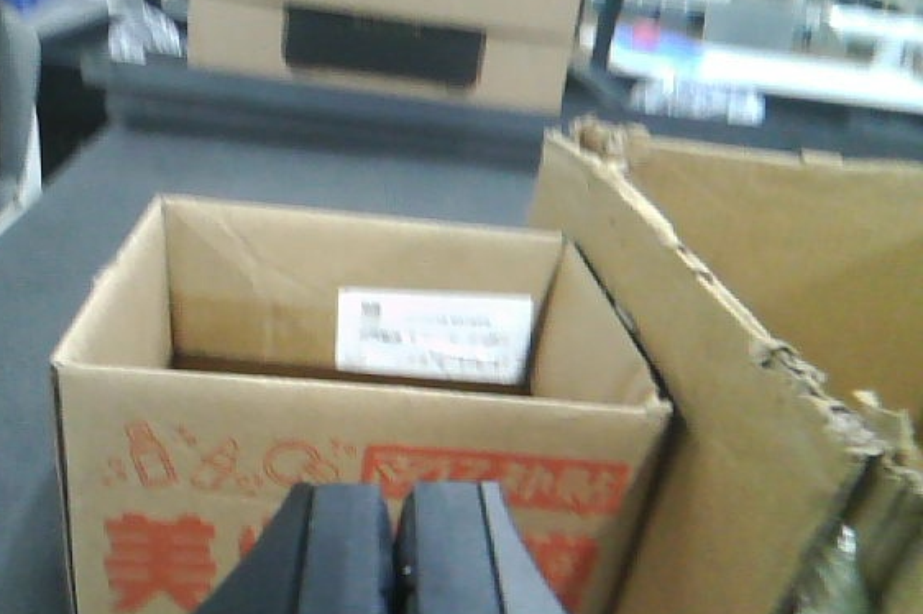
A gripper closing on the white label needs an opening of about 5 cm.
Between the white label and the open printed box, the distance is 17 cm.
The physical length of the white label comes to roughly 10 cm.
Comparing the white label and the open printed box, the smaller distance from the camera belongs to the open printed box.
